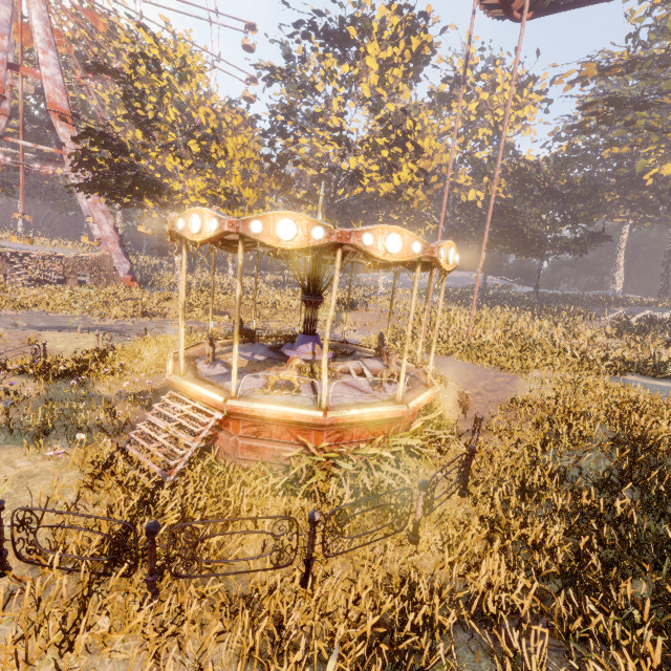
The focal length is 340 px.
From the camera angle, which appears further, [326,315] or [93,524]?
[326,315]

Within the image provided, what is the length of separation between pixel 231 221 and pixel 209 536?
5096 mm

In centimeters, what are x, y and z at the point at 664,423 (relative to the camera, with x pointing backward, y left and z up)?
(-827, -810, -216)

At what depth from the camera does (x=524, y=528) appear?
6.12 m

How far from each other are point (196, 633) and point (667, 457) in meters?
9.45

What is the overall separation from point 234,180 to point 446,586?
91.2ft

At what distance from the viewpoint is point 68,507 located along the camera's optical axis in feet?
17.8

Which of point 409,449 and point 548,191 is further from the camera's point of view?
point 548,191

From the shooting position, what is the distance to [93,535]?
5047 millimetres

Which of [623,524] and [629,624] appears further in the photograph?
[623,524]

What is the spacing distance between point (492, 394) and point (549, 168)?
4456cm

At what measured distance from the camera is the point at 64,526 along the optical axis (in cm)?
414

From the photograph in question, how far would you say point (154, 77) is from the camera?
74.6 feet

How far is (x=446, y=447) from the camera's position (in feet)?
30.1

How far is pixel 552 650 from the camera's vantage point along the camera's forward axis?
3979 millimetres

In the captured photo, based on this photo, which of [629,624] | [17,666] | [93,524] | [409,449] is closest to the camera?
[17,666]

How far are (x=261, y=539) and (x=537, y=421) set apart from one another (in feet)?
26.1

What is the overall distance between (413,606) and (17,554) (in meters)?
5.21

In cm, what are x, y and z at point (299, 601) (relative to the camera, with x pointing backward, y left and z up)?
(-439, 47, -348)

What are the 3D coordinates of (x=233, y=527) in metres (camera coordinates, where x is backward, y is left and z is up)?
(-5.96, 1.82, -3.42)

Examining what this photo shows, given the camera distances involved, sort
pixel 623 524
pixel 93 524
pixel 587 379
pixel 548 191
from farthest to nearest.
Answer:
pixel 548 191 > pixel 587 379 > pixel 623 524 > pixel 93 524

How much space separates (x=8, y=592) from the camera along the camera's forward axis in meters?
4.09

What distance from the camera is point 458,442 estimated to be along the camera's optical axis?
9289 mm
